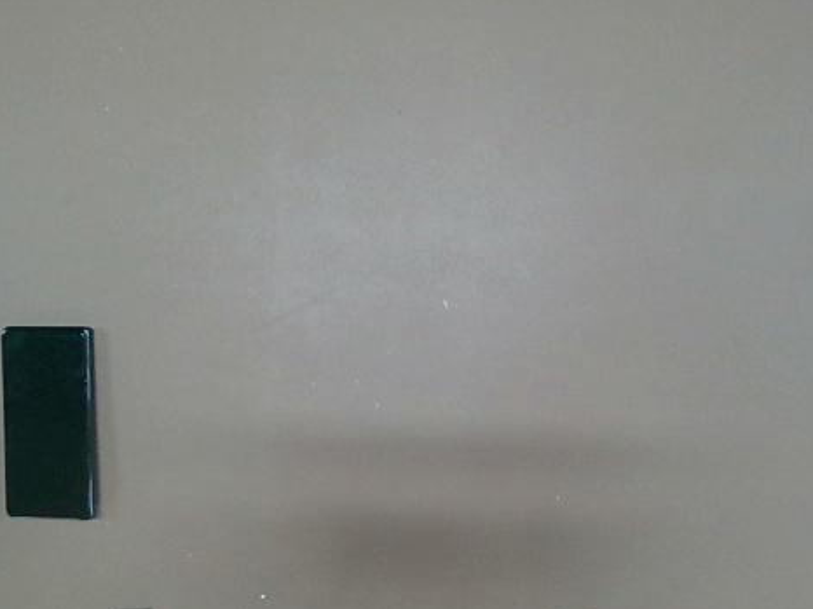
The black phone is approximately 7.5 centimeters in width.
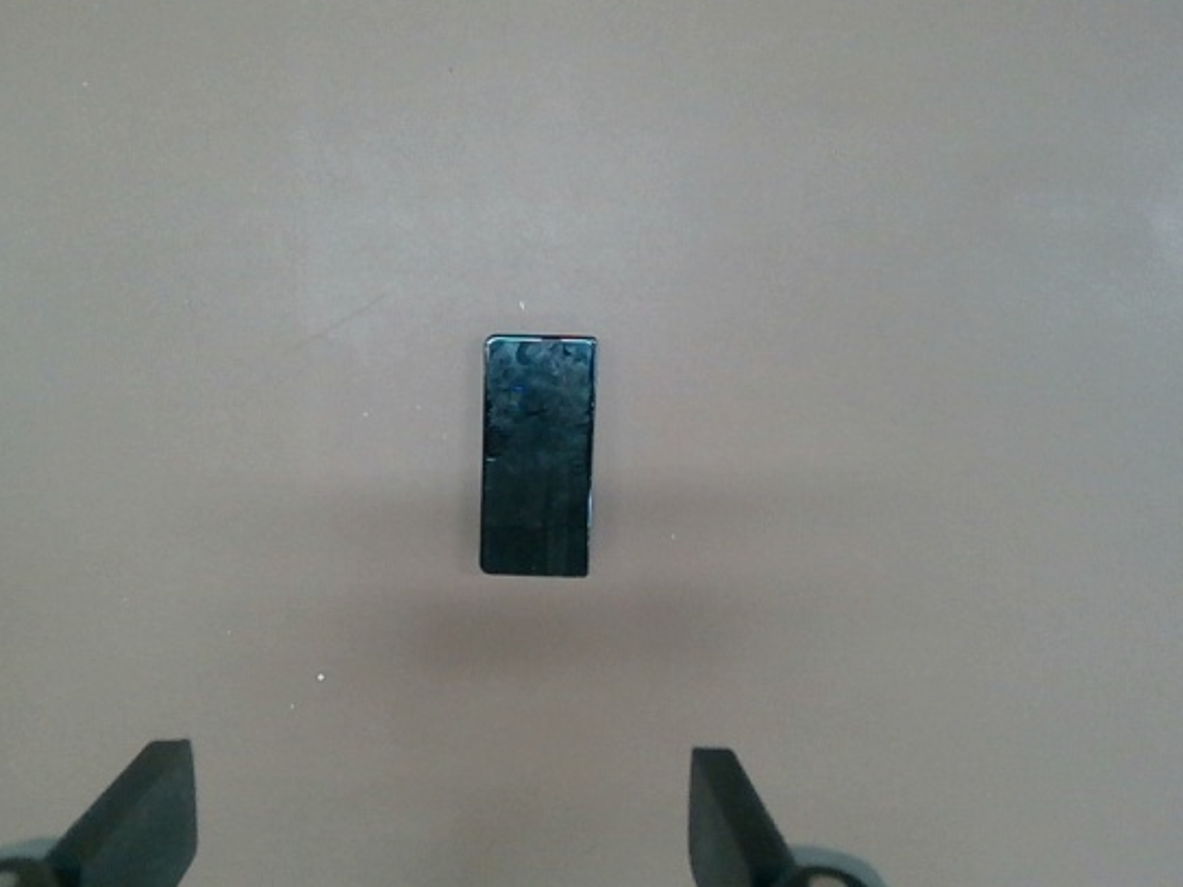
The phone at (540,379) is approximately 6.8 centimeters in width.
